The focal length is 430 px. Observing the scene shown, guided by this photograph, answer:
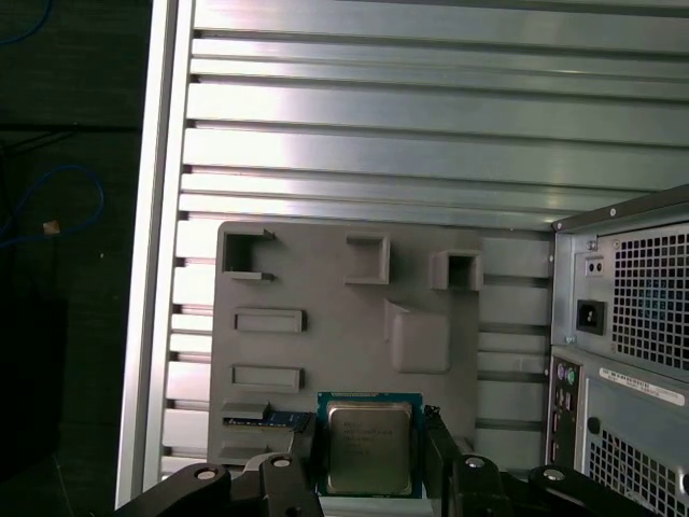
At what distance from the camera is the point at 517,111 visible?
0.361 meters

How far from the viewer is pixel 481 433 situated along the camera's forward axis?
1.153 ft

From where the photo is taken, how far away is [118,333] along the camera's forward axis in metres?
1.209

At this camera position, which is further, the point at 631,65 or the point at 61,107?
the point at 61,107

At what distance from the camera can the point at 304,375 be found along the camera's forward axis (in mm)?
348

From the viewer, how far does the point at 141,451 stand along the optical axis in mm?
358

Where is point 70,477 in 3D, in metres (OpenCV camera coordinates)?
(-0.780, 0.609, 1.197)

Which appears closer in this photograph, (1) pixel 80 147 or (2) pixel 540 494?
(2) pixel 540 494

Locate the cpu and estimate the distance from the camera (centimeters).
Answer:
(370,446), 14.0 centimeters

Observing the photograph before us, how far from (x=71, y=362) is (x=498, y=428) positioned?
1.258m

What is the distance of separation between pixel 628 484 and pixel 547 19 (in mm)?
359

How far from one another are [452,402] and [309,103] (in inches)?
10.94

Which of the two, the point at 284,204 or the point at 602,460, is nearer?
the point at 602,460

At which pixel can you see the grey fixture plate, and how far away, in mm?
[346,322], 350 mm

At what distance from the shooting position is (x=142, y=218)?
361mm

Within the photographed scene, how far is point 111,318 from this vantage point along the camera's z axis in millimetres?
1212

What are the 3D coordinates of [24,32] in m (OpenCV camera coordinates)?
(-0.968, -0.697, 1.274)

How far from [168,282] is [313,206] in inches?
5.49

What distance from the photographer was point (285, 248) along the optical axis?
1.162 ft
